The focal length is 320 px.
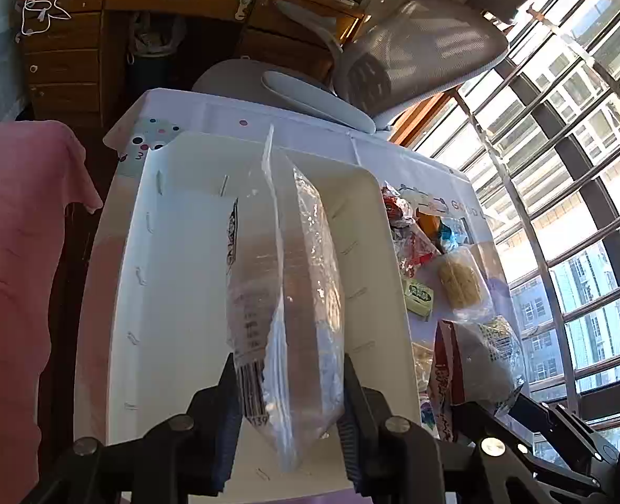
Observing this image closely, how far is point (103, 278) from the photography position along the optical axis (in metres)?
0.274

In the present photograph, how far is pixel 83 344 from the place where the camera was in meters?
0.236

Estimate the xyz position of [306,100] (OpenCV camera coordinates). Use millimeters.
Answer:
(-2, -265, 523)

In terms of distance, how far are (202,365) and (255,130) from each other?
13.37 inches

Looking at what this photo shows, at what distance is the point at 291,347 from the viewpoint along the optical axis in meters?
0.091

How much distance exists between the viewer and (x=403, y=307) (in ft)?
0.955

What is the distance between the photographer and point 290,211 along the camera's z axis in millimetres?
100

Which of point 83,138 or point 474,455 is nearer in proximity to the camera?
point 474,455

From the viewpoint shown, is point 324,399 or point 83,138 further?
point 83,138

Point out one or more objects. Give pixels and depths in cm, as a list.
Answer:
- white bin (160, 293): 29.0 cm
- orange pastry (286, 293): 9.4 cm

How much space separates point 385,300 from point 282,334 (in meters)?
0.242

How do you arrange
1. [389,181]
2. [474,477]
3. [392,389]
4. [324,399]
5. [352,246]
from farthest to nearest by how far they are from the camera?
[389,181] > [352,246] > [392,389] > [324,399] > [474,477]

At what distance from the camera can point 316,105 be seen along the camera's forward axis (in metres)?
0.531

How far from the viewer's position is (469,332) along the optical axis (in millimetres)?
165

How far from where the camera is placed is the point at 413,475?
0.181ft

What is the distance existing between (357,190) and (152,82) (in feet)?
4.446

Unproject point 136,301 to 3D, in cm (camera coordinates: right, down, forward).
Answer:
(-15.3, 4.1, 25.6)

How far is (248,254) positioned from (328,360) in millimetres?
39
